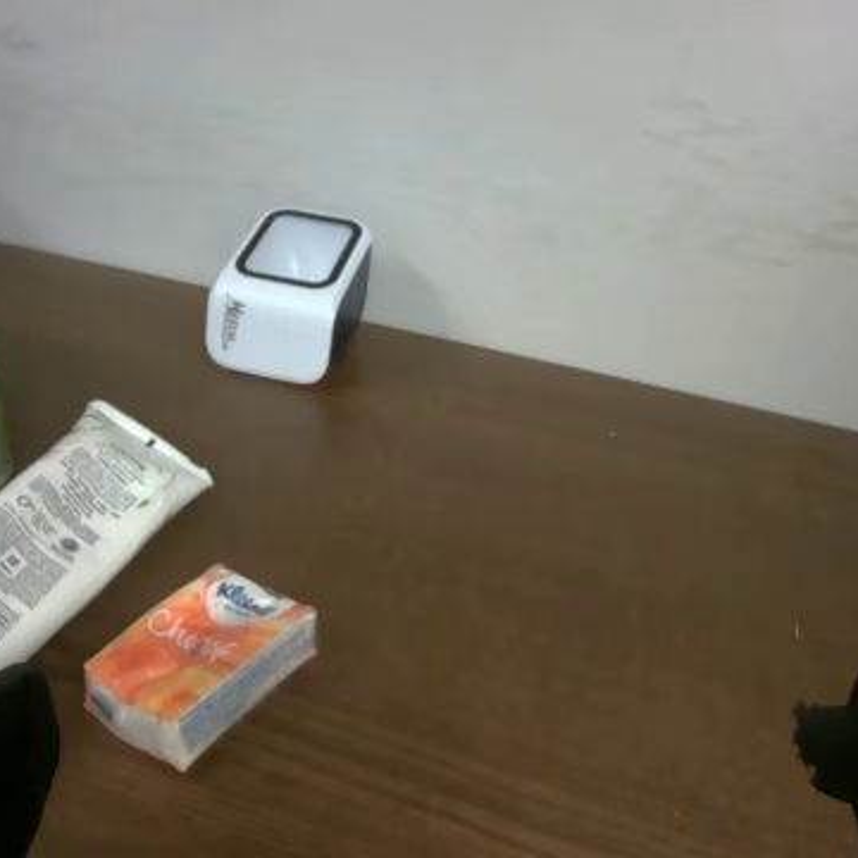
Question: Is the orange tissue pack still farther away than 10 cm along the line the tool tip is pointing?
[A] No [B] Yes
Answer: [B] Yes

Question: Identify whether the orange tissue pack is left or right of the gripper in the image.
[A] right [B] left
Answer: [B] left

